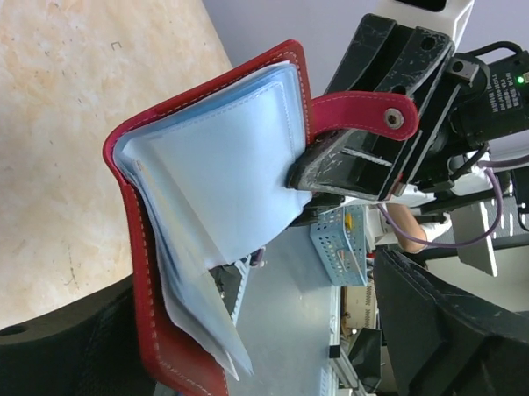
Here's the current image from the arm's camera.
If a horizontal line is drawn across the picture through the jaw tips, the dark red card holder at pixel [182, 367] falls below it.
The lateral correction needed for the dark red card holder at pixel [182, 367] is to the left.
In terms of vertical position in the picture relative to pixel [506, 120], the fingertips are further down.
